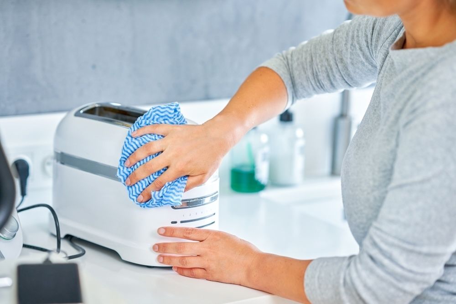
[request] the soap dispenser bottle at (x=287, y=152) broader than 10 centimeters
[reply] No.
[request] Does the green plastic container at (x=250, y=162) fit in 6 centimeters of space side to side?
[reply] No.
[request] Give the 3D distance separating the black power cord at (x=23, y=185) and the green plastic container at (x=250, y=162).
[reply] About 48.2 centimeters.
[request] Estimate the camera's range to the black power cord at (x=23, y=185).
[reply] About 173.1 centimeters.
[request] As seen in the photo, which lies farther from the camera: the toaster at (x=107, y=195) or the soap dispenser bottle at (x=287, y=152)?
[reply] The soap dispenser bottle.
